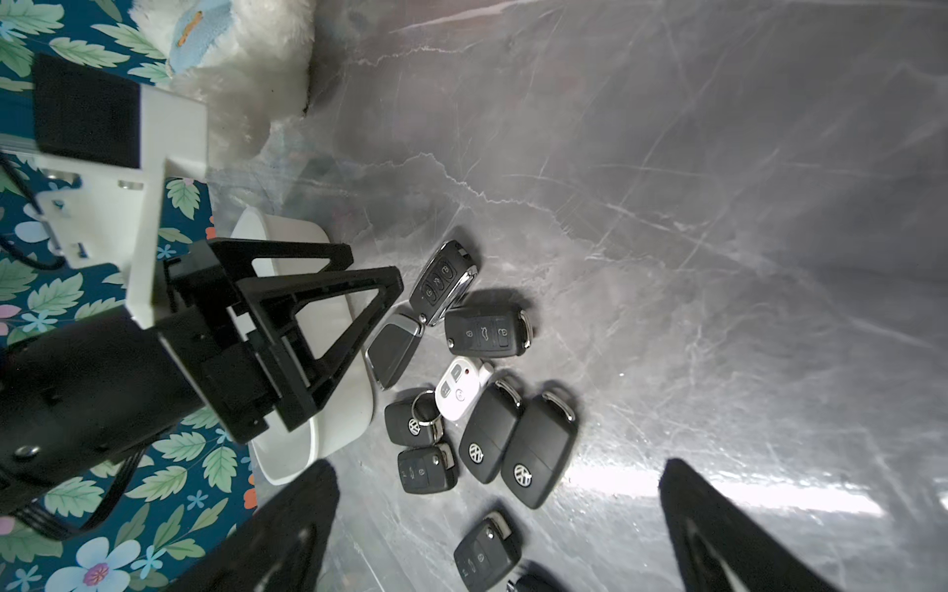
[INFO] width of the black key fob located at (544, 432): 0.034 m
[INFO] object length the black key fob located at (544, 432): 0.065 m
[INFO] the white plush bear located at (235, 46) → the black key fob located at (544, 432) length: 0.399 m
